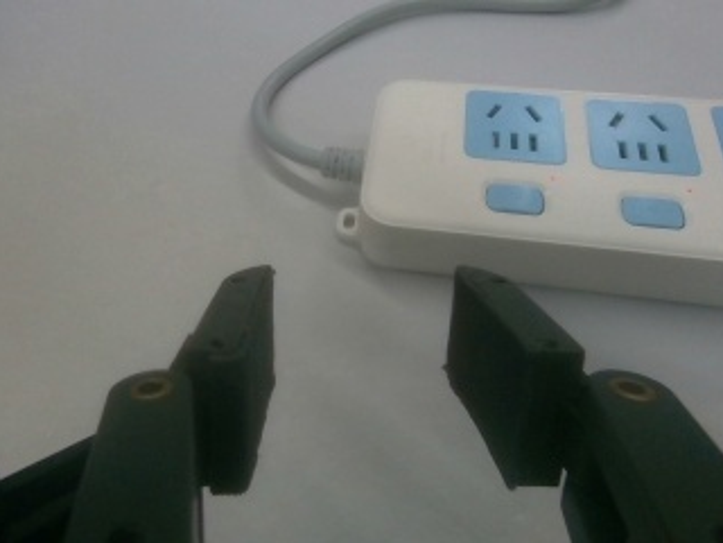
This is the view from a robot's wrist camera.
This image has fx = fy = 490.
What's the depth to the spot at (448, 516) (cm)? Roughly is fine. 14 cm
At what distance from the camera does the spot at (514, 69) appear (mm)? 241 mm
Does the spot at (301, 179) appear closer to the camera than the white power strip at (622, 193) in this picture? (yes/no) No
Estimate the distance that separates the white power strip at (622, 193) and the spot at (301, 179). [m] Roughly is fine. 0.12 m
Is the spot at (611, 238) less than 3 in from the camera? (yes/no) No
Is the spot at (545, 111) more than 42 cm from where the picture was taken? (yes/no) No
